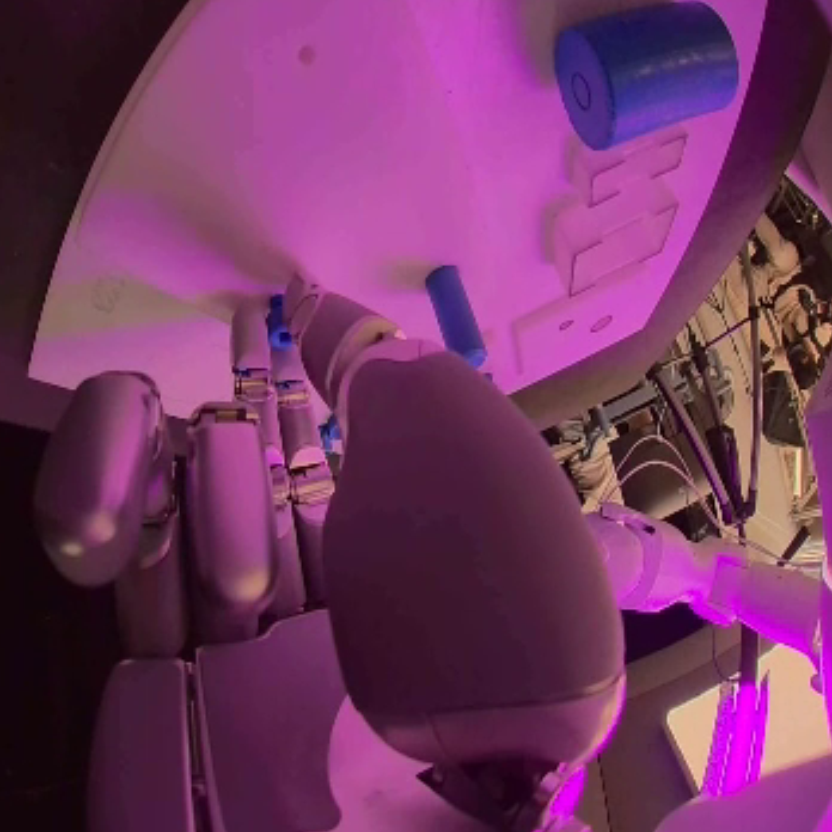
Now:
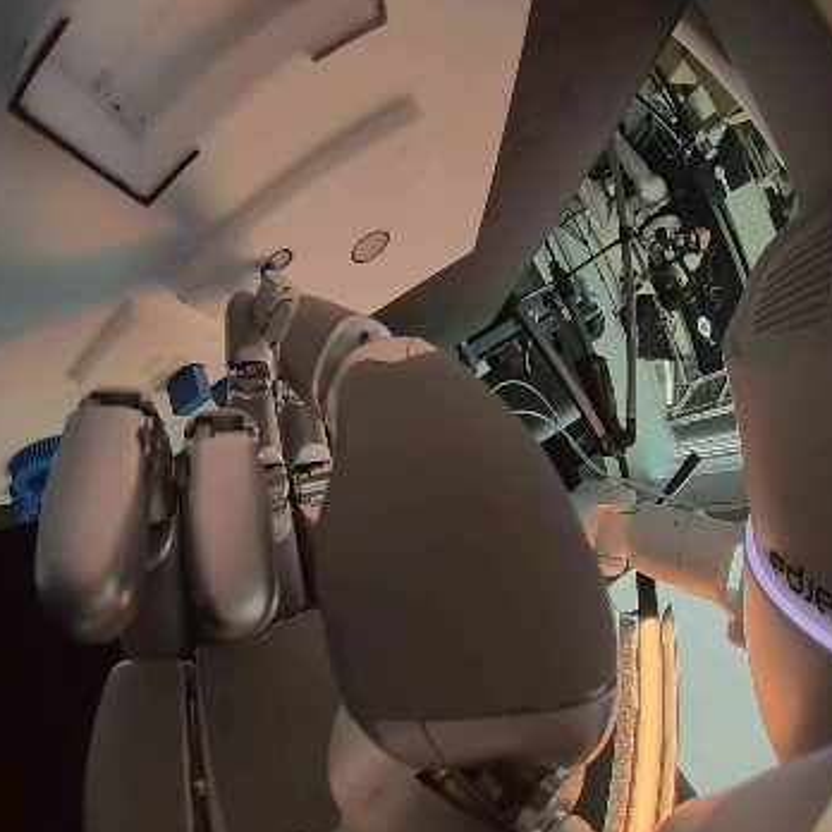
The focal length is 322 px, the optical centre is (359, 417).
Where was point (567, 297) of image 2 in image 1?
[703, 369]
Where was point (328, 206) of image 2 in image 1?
[596, 304]
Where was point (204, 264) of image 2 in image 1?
[538, 321]
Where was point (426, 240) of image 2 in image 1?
[623, 322]
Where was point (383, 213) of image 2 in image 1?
[613, 308]
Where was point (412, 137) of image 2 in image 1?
[638, 273]
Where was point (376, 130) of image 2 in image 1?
[627, 272]
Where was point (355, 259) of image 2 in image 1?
[590, 331]
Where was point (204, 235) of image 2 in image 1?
[546, 308]
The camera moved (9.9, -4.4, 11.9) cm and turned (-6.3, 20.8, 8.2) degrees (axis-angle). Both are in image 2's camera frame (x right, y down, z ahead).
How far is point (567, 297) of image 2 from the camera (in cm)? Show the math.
Match in image 1: (703, 369)
Lens distortion: too large to triangulate
Estimated depth ≈ 60.4 cm
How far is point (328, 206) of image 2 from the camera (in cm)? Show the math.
Match in image 1: (596, 304)
Lens distortion: too large to triangulate
Estimated depth ≈ 12.1 cm
